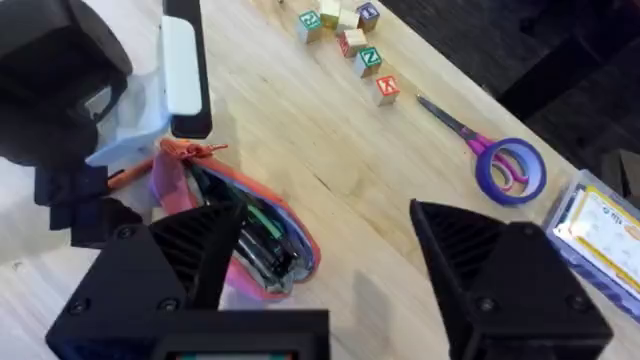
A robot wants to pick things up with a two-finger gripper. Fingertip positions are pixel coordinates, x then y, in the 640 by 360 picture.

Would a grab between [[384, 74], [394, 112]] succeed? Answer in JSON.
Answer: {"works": true}

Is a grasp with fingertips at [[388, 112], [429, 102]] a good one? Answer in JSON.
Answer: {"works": false, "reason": "misses"}

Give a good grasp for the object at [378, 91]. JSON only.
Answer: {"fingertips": [[362, 103], [404, 93]]}

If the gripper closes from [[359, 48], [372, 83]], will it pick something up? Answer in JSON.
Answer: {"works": false, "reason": "blocked"}

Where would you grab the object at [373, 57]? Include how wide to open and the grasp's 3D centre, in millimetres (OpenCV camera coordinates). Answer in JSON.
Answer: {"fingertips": [[350, 81], [381, 53]], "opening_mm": 79, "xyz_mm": [65, -167, 567]}

